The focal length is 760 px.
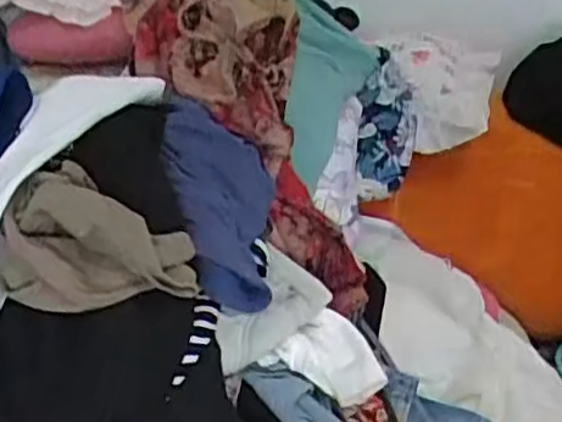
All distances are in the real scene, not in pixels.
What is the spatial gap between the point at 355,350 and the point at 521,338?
0.354m

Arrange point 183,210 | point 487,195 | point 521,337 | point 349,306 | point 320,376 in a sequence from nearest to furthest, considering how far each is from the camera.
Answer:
point 183,210 < point 320,376 < point 349,306 < point 521,337 < point 487,195

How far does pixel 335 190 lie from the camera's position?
0.912 metres

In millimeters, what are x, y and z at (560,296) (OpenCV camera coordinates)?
(464, 143, 1260)

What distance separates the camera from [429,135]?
1065 mm

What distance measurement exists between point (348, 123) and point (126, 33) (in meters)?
0.329

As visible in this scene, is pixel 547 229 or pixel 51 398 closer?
pixel 51 398

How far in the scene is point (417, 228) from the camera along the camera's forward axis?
107.2 cm

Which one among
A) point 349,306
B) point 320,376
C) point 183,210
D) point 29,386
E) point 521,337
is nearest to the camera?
point 29,386

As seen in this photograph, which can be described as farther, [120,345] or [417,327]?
[417,327]

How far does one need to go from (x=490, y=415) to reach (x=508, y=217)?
0.371 meters

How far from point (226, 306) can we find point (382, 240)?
37.4cm

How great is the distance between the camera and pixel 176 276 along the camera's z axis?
0.603 metres

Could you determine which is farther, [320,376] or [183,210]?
[320,376]

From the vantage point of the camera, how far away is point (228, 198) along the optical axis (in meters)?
0.729

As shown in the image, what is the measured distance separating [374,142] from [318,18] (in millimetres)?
182

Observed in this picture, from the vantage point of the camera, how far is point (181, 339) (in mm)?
624

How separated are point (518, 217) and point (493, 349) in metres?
0.302

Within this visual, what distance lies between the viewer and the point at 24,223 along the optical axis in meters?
0.590

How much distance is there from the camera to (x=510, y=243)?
117.9 cm

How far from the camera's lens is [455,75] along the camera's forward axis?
3.956 feet

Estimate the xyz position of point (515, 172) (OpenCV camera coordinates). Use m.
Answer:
(0.356, -0.058, 1.153)

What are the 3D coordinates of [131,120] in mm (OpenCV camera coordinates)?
(-138, -84, 700)
